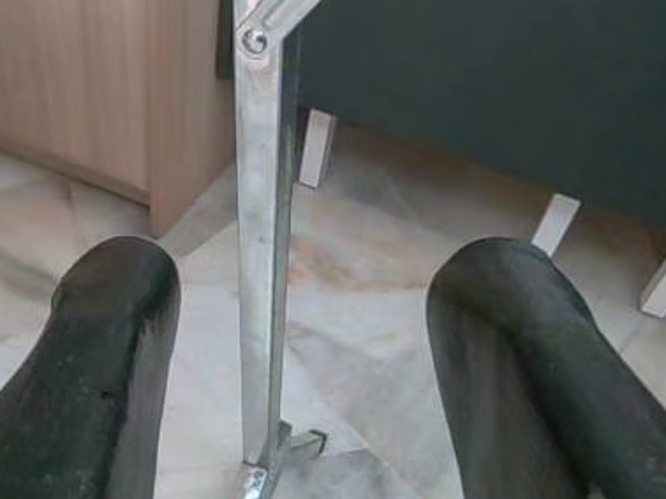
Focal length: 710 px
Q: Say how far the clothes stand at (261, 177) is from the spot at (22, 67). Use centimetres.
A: 82.0
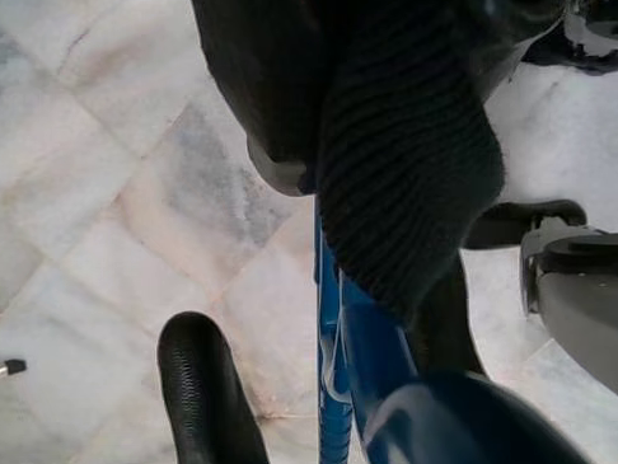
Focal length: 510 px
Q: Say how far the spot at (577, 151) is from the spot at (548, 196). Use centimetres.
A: 7.0
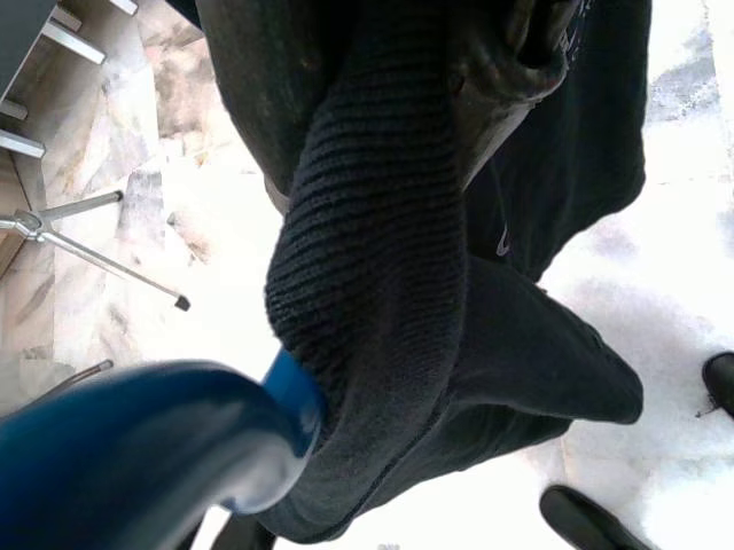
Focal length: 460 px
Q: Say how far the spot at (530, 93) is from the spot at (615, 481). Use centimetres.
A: 71.7
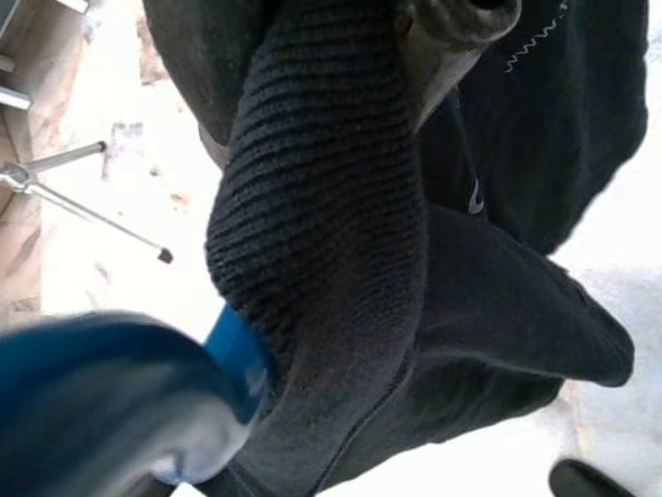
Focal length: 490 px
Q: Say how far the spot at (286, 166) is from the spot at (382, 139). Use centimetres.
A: 1.4
